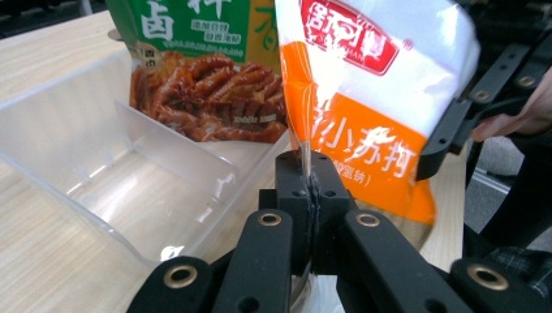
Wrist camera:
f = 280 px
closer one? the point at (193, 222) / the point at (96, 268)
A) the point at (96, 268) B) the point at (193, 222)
A) the point at (96, 268)
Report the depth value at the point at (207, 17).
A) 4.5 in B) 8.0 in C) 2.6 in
B) 8.0 in
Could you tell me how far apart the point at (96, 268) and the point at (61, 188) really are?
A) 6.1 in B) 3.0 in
B) 3.0 in
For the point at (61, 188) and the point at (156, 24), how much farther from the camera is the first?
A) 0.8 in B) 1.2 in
B) 1.2 in
